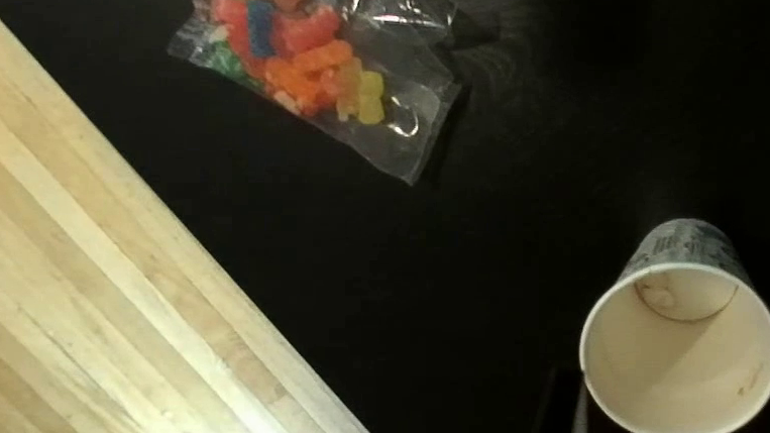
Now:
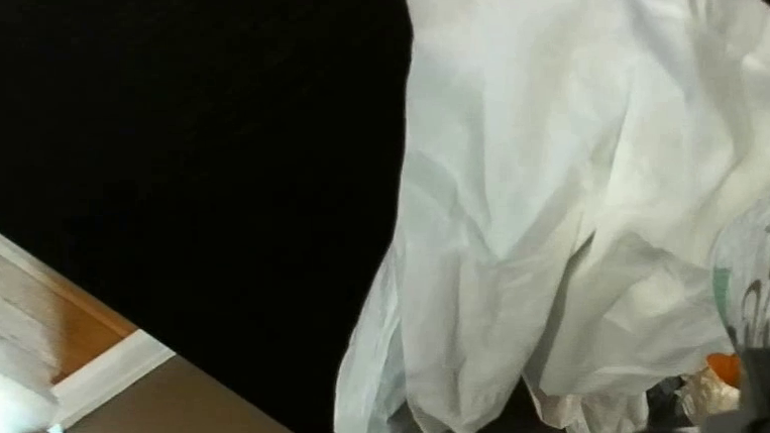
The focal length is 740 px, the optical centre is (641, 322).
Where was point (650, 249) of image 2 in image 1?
out of view
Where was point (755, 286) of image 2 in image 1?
moved
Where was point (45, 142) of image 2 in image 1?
[470, 415]
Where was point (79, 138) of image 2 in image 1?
[497, 414]
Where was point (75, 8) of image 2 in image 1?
[524, 312]
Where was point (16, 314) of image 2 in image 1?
out of view
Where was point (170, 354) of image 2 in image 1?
out of view
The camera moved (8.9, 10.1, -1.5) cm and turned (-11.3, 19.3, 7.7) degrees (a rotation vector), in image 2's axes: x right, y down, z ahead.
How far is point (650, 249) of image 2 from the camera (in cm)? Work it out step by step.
Same point in image 1: out of view, so can't triangulate
Depth by eye ≈ 25.9 cm
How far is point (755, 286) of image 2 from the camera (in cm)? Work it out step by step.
Same point in image 1: it moved, so can't triangulate
Depth by eye ≈ 19.7 cm
